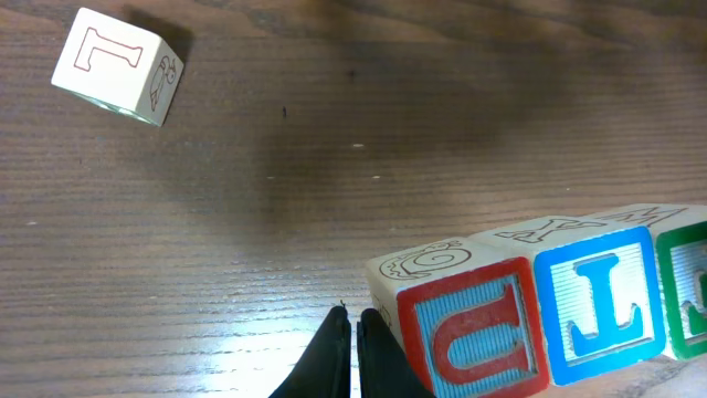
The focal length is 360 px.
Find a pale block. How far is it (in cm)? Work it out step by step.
Pixel: (118, 65)
Endpoints: (104, 107), (134, 26)
Apparent size = sqrt((134 - 104)^2 + (107 - 26)^2) = 86 px
Physical size ≈ 3.2 cm
Distance from the camera = focal length * physical size / apparent size = 360 * 3.2 / 86 = 13.4 cm
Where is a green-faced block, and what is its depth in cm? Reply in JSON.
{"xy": [676, 221], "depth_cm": 9.2}
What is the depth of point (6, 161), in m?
0.149
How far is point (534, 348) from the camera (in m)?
0.085
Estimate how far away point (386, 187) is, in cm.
17.6
